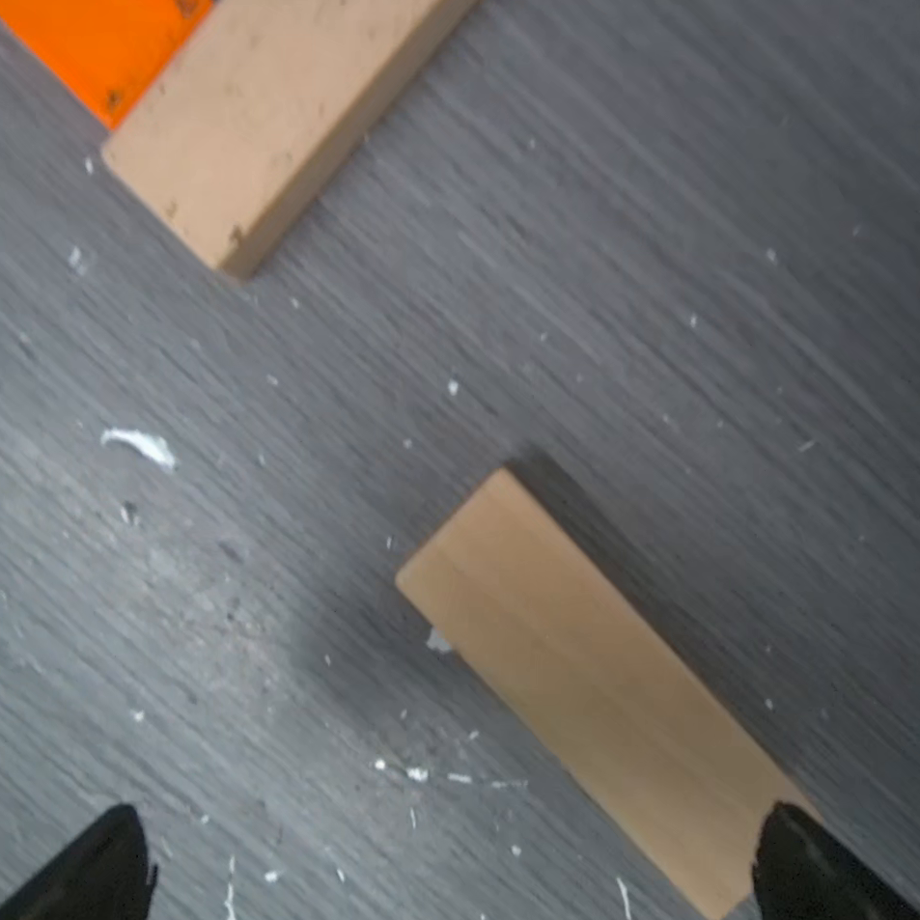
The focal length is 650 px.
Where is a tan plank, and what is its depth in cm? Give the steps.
Location: (502, 583)
Opposite edges: (550, 749), (665, 644)
Size in pixels = sqrt((665 - 550)^2 + (749 - 644)^2) = 156 px
True size ≈ 2.9 cm
Depth = focal length * true size / size in pixels = 650 * 2.9 / 156 = 12.1 cm
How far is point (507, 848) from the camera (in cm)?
14.0
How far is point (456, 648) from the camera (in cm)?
12.4
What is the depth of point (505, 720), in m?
0.14
